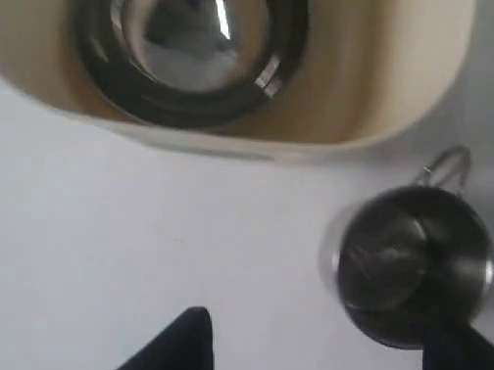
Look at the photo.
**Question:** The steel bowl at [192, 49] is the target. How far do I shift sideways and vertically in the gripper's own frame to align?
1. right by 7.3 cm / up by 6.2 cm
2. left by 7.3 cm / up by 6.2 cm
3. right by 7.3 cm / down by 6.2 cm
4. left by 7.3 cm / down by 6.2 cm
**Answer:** 2

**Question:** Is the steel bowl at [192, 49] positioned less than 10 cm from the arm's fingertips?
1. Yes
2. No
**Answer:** 2

